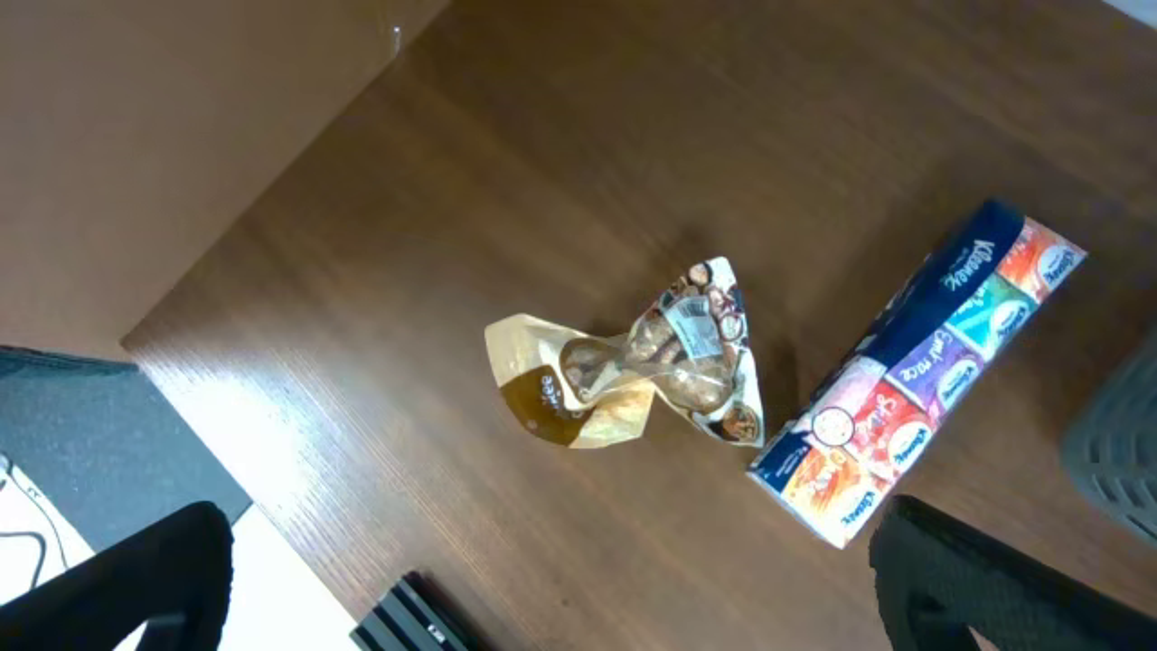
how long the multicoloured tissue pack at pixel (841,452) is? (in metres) Somewhere around 0.265 metres.
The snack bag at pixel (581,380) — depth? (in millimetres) Estimated at 443 millimetres.
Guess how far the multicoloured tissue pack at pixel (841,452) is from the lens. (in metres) I'd say 0.396 metres.
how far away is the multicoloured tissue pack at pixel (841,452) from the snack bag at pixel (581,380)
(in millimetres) Roughly 188 millimetres.
